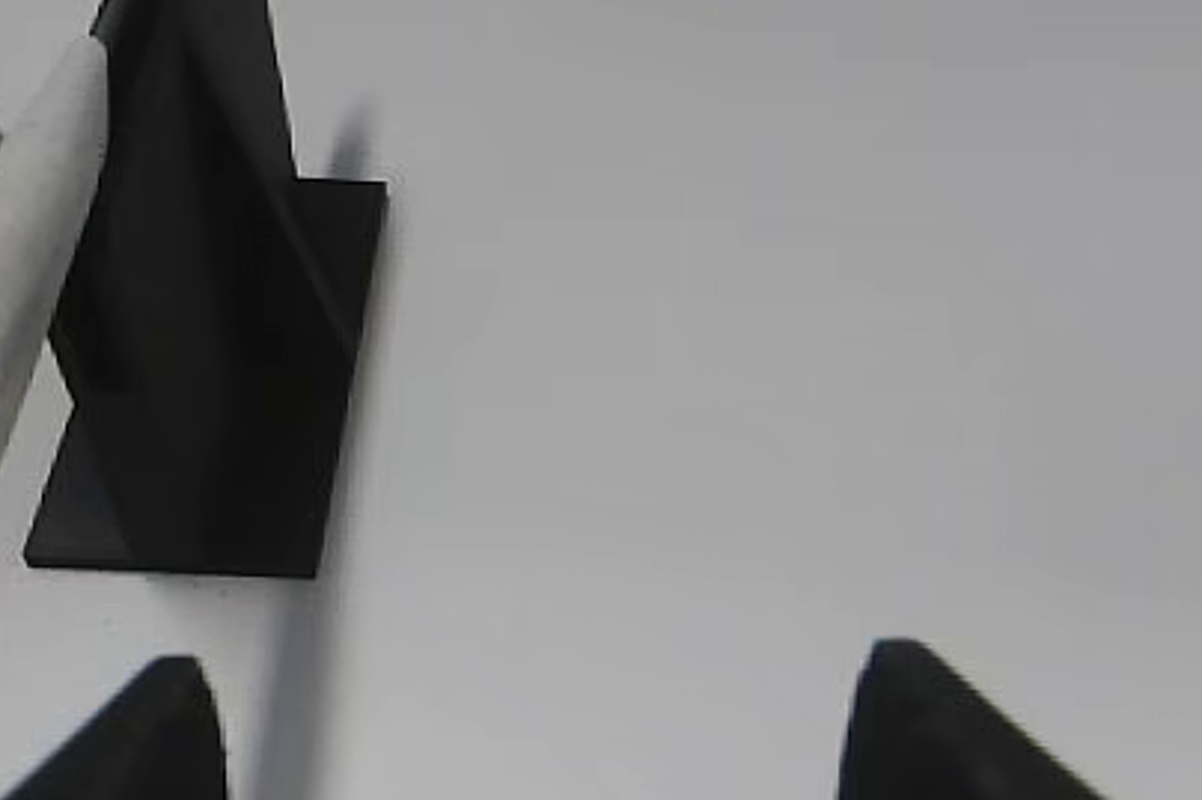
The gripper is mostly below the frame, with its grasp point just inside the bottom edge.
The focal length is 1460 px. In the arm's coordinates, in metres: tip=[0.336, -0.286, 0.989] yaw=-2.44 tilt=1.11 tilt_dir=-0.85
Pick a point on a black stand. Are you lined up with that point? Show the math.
Black stand: at (209, 251)
Going straight down, the gripper lands: below the picture
Offset right in the picture: about -0.084 m
Offset up in the picture: about 0.216 m
Picture right, in the arm's axes = (cos(yaw), sin(yaw)) = (cos(-2.44), sin(-2.44)) = (-0.764, -0.645)
Picture up, in the arm's axes = (-sin(yaw), cos(yaw)) = (0.645, -0.764)
Move = offset right * picture right + offset up * picture up = -0.084 * (-0.764, -0.645) + 0.216 * (0.645, -0.764) = (0.203, -0.111) m
Goal = tip + move = (0.336, -0.286) + (0.203, -0.111) = (0.539, -0.397) m
Length of the move = sqrt(0.203^2 + (-0.111)^2) = 0.231 m
Lined up (within 0.02 m)? 0.231 >= 0.02, so no
